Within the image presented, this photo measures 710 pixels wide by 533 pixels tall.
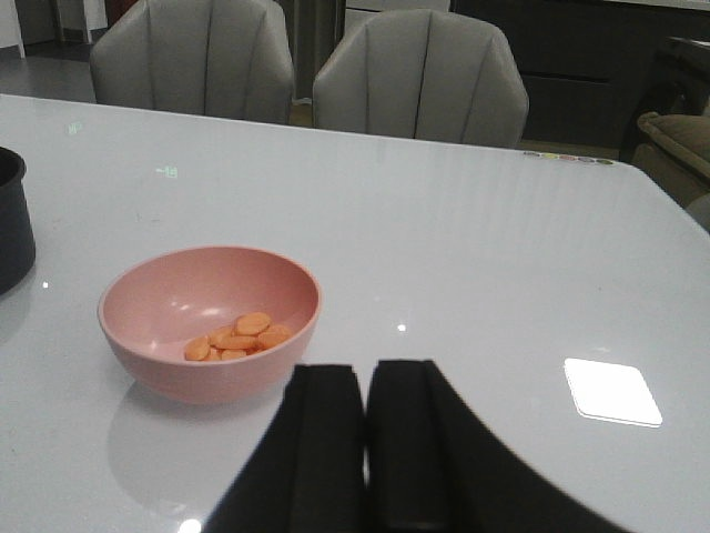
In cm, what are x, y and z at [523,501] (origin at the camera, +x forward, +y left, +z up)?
(7.2, -2.2, -3.2)

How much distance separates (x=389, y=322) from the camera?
437 millimetres

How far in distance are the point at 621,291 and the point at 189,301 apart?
387 millimetres

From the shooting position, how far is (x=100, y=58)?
1.266 m

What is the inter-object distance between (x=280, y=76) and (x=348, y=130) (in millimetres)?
198

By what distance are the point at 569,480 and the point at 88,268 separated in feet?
1.319

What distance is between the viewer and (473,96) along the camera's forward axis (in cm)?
125.8

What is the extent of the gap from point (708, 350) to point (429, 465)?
44.9 centimetres

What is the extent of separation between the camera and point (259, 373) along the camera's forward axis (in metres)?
0.314

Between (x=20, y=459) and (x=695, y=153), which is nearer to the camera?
(x=20, y=459)

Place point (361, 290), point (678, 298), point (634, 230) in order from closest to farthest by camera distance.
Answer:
point (361, 290)
point (678, 298)
point (634, 230)

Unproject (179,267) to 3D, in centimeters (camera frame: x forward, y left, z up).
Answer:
(39.4, 12.4, -1.0)

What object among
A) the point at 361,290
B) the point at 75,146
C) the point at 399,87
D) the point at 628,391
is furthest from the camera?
the point at 399,87

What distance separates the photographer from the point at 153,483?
293mm

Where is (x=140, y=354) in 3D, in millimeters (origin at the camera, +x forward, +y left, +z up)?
(293, 113, -54)

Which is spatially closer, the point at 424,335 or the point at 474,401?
the point at 474,401

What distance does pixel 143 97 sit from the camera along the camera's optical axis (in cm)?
134.5

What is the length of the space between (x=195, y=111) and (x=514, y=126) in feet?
2.569

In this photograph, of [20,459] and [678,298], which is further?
[678,298]

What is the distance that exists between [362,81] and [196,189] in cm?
73.4

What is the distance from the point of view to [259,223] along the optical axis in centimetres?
57.9

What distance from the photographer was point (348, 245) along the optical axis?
551 millimetres

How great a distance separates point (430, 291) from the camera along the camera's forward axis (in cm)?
48.5
